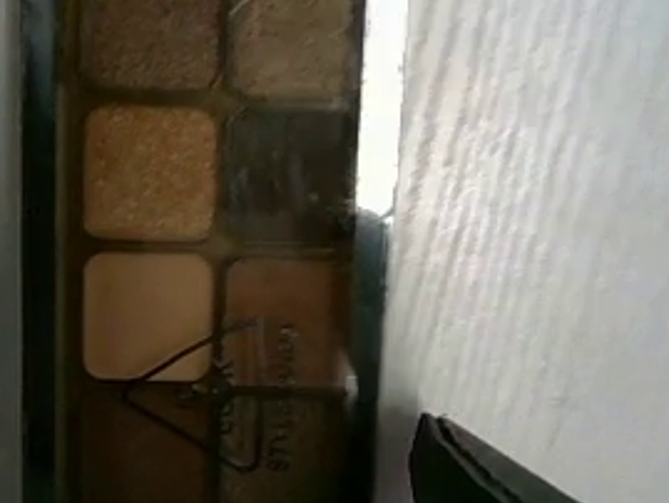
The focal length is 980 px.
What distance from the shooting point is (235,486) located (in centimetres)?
14.6

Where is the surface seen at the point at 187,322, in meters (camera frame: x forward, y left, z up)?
(0.142, 0.022, -0.010)

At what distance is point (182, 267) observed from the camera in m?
0.141

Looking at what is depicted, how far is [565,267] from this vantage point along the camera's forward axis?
0.155 m

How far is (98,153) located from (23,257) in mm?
19

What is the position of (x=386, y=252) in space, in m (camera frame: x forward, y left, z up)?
(0.145, -0.007, 0.000)

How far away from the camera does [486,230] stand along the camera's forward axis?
15.3 centimetres

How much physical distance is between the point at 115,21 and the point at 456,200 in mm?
57

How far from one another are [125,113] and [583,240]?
7.2cm

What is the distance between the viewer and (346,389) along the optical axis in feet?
0.480

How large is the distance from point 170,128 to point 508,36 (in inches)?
2.03

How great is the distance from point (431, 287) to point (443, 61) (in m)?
0.034

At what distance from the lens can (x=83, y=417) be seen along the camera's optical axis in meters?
0.141

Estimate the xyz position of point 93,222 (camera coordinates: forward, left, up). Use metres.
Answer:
(0.139, 0.035, 0.004)

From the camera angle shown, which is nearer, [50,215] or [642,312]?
[50,215]

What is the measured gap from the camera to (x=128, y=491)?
0.143 meters

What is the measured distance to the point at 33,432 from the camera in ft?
0.459

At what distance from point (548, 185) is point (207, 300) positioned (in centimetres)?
5.4

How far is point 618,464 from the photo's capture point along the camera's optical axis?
0.525ft
